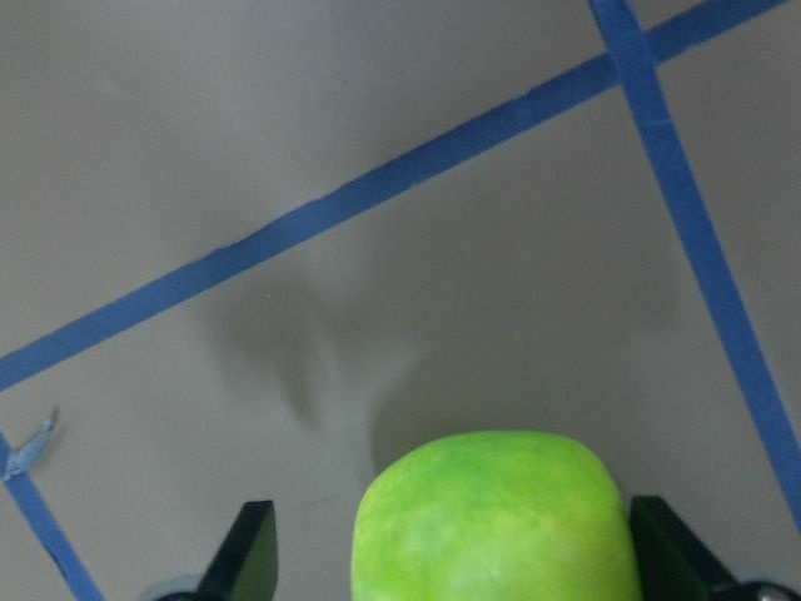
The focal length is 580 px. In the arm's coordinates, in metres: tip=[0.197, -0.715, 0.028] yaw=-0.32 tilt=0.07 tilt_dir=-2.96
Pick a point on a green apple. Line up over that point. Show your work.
Green apple: pixel (482, 516)
Going straight down, the gripper lands at: (448, 511)
Gap right in the image ≈ 0.008 m
Gap up in the image ≈ 0.012 m
Image right, in the arm's axes = (cos(yaw), sin(yaw)) = (cos(-0.32), sin(-0.32)) = (0.949, -0.315)
Image up, in the arm's axes = (-sin(yaw), cos(yaw)) = (0.315, 0.949)
Move = gap right × image right + gap up × image up = 0.008 × (0.949, -0.315) + 0.012 × (0.315, 0.949) = (0.011, 0.009) m
Goal = tip + move = (0.197, -0.715) + (0.011, 0.009) = (0.208, -0.706) m
Length of the move = √(0.011² + 0.009²) = 0.014 m
Lined up before the move (within 0.02 m)? 0.014 < 0.02, so yes
